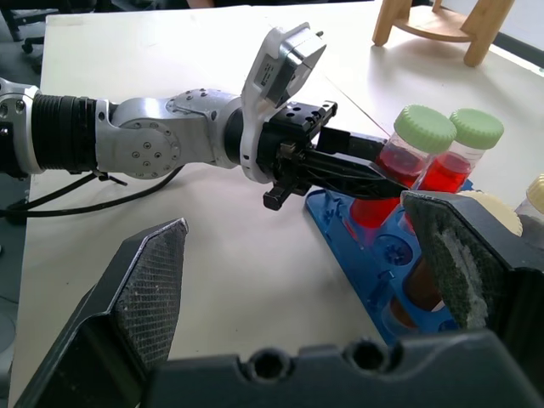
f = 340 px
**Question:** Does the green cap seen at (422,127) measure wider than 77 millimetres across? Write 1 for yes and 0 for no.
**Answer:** 0

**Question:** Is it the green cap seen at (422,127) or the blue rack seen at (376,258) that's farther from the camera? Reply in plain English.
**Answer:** In this photo, of the green cap seen at (422,127) and the blue rack seen at (376,258), the more distant one is the blue rack.

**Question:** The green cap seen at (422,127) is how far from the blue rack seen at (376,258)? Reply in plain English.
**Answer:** The distance separating the blue rack seen at (376,258) and the green cap seen at (422,127) is roughly 9.5 centimetres.

